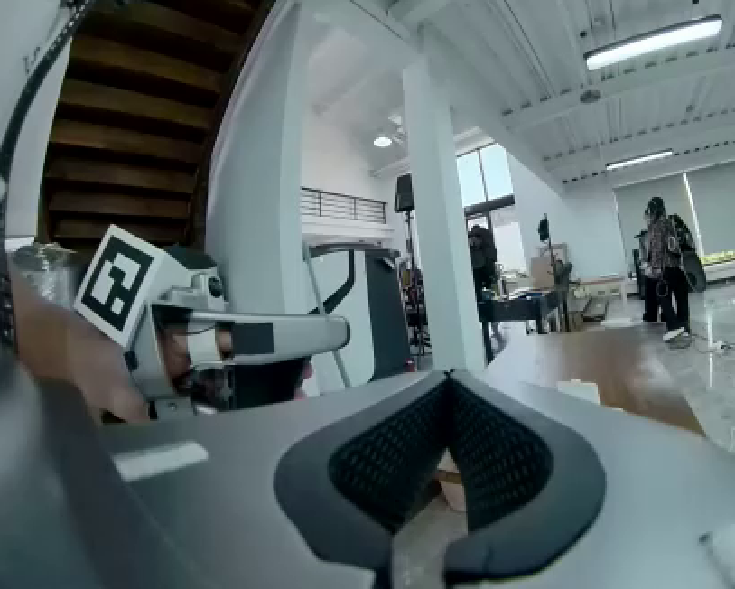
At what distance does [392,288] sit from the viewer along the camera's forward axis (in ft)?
5.832

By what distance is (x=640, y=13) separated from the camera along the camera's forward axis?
2.087 ft

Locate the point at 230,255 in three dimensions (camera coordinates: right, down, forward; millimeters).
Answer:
(-881, -218, 1742)

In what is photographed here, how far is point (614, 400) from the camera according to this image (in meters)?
0.475

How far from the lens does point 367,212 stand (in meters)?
8.380

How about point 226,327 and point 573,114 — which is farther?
point 573,114

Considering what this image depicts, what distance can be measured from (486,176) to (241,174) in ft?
22.238

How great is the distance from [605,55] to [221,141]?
3.192 m

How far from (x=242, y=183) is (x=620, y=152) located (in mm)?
4945

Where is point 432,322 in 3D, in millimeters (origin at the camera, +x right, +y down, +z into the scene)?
(381, 175, 1624)

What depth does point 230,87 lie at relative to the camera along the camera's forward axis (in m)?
1.442

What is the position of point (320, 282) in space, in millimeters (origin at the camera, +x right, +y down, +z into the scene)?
(-258, -61, 1545)

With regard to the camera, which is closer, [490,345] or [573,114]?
[490,345]

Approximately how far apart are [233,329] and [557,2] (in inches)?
89.13

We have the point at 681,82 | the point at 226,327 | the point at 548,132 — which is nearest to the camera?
the point at 226,327

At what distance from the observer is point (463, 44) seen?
150.0cm

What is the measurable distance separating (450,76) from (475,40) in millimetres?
381

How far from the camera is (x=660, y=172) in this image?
271.5 centimetres

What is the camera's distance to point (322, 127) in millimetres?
6966

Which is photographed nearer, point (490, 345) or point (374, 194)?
point (490, 345)

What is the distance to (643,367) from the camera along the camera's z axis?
0.538 metres

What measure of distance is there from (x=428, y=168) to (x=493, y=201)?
5.958 m

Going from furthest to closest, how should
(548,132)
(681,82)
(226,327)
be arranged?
(548,132)
(681,82)
(226,327)
